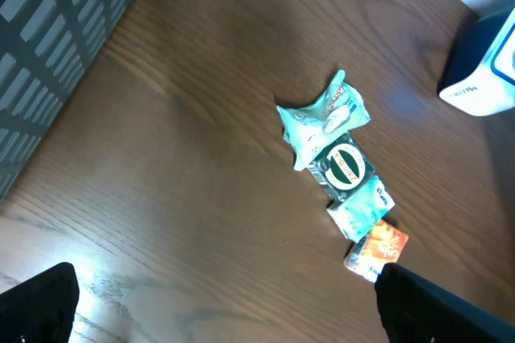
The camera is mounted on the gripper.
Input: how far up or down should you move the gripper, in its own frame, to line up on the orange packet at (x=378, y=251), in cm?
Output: down: 18.4
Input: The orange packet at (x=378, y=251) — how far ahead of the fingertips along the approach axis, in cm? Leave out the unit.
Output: 23.0
